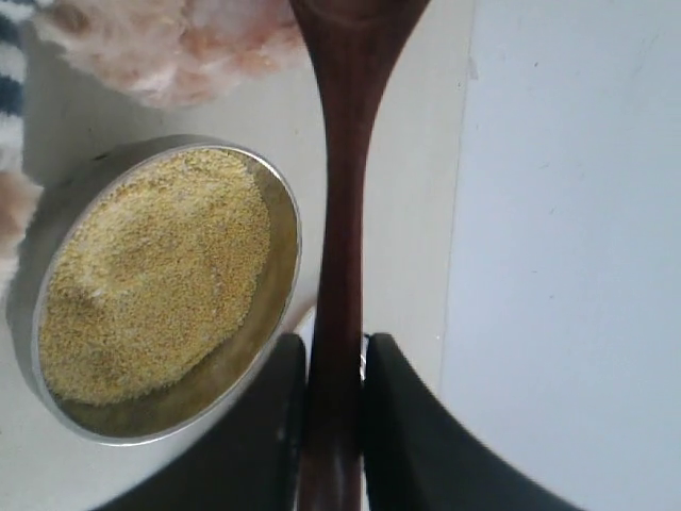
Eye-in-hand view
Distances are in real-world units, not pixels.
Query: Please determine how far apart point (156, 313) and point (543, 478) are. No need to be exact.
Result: 645 mm
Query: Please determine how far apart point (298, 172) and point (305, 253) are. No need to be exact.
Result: 67 mm
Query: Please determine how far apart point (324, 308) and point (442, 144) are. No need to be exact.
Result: 446 mm
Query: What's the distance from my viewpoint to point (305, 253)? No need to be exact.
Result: 395 mm
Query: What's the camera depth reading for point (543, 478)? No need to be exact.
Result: 703 mm
